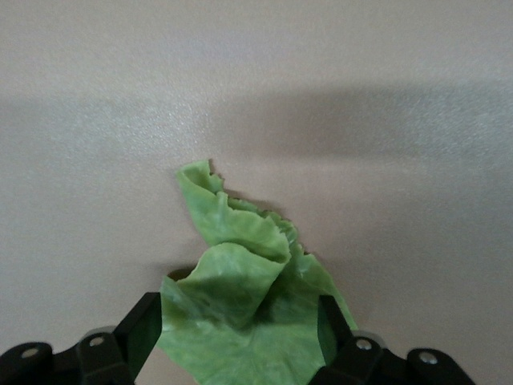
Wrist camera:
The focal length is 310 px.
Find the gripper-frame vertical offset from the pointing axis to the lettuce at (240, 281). 2.2 centimeters up.
